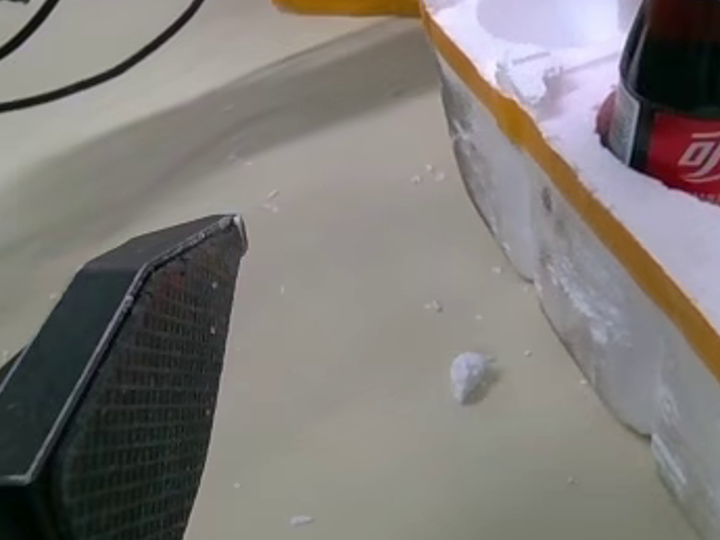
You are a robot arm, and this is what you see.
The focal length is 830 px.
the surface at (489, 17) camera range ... 318 mm
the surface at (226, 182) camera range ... 422 mm
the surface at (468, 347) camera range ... 324 mm
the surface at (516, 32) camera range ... 322 mm
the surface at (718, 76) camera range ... 208 mm
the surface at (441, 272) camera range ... 353 mm
